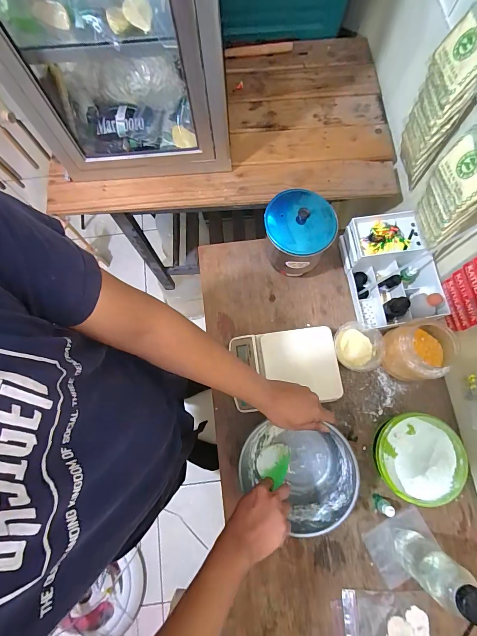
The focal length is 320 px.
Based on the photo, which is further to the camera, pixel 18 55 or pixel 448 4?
pixel 448 4

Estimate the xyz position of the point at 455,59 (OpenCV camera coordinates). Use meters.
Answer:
(0.319, -0.381, 0.469)

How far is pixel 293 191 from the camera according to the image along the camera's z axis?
619 millimetres

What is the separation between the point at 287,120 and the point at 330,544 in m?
0.898

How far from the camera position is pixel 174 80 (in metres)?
0.635

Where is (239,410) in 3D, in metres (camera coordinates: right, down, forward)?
(0.001, 0.189, 0.654)

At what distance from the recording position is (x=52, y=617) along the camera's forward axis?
253 mm

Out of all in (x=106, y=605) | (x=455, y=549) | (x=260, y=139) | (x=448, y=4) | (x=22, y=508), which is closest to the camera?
(x=22, y=508)

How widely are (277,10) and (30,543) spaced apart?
1.047 meters

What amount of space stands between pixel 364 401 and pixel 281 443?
0.197 metres

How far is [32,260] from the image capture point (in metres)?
0.254

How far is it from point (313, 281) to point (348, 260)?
8.7 cm

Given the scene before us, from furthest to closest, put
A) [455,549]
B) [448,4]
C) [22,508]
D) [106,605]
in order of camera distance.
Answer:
[106,605] → [455,549] → [448,4] → [22,508]

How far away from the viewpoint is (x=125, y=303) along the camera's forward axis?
35.5cm

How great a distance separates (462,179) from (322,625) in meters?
0.779

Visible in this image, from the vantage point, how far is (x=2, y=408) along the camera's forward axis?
21.6 centimetres

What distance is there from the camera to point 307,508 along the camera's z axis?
1.919ft

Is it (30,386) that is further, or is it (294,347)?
(294,347)

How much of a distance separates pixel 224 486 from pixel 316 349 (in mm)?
327

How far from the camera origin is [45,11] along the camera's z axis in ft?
1.539

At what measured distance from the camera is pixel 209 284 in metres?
0.734

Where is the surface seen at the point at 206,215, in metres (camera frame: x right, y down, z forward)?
(-0.156, -0.498, 1.556)
